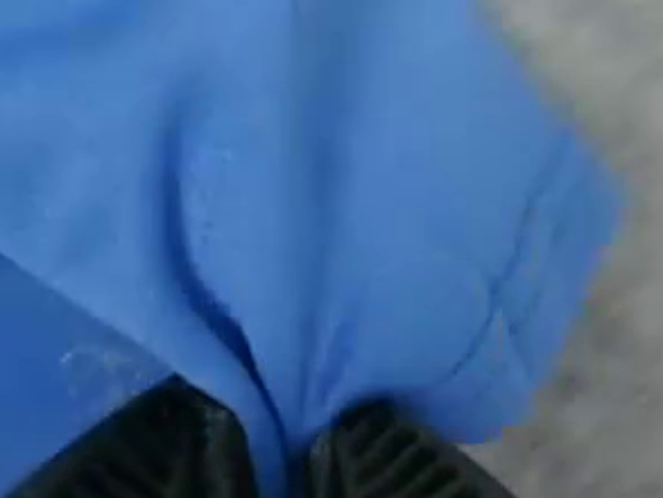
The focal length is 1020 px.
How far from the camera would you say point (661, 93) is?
22.6cm

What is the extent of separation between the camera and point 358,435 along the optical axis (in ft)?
0.389

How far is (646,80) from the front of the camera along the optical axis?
224 millimetres

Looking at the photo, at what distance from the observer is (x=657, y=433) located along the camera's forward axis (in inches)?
9.42

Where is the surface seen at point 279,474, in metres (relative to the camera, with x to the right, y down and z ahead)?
(-0.007, 0.028, 0.130)

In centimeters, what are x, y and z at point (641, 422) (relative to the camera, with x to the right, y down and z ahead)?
(7.2, 4.0, 23.7)

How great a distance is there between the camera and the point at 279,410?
132mm

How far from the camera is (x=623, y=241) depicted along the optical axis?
0.748ft

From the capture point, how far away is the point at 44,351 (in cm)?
17.6

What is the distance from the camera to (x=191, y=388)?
12.7 cm

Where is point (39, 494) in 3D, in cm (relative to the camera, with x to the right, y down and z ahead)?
(-2.8, 2.4, 10.1)

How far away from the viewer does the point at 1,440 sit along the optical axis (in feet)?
0.578
